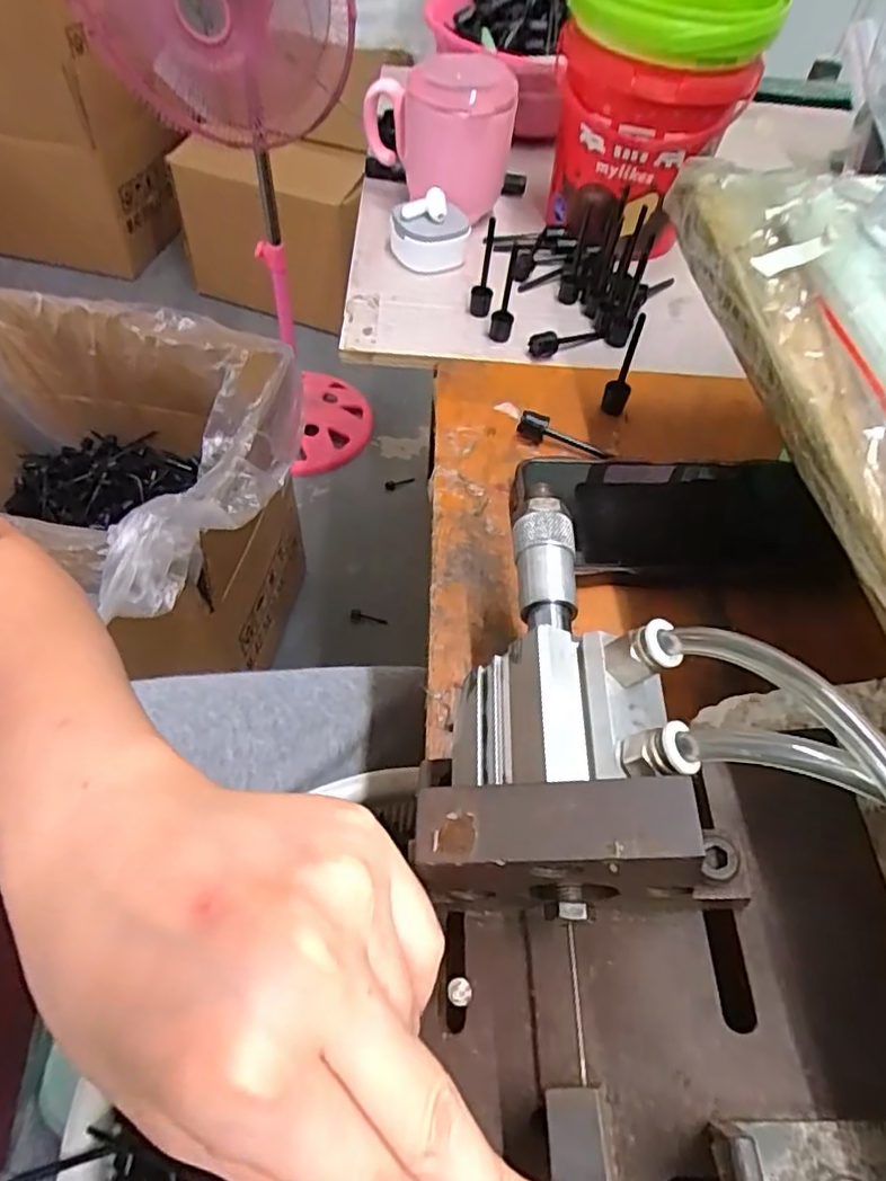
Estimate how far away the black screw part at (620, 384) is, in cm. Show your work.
Edge pixels: (645, 313), (607, 416)
Physical size ≈ 6.3 cm
Apparent size = √((645 - 607)² + (416 - 313)²) = 110 px
Focal length ≈ 670 px
Distance = focal length · physical size / apparent size = 670 · 6.3 / 110 = 38.4 cm
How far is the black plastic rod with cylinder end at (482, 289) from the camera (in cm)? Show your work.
Edge pixels: (495, 218), (475, 317)
Physical size ≈ 6.7 cm
Apparent size = √((495 - 475)² + (317 - 218)²) = 101 px
Distance = focal length · physical size / apparent size = 670 · 6.7 / 101 = 44.4 cm
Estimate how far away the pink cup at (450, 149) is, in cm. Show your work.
Edge pixels: (472, 53), (472, 226)
Physical size ≈ 13.0 cm
Apparent size = 226 - 53 = 173 px
Distance = focal length · physical size / apparent size = 670 · 13.0 / 173 = 50.3 cm
